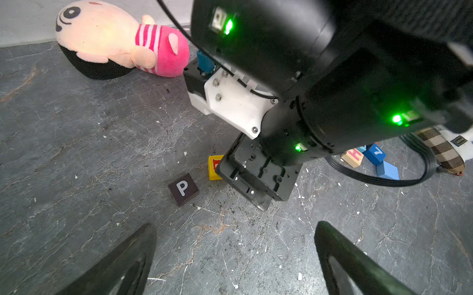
**Looking at this photo, which direction (right or left) should the gripper shift to line up with the block near (386, 170)?**
Right.

**If the block near (386, 170) had to go to where the cube near (373, 153) is, what would the move be in the camera's left/right, up/down and forward/back directions?**
1.3 centimeters left, 3.0 centimeters up, 1.4 centimeters forward.

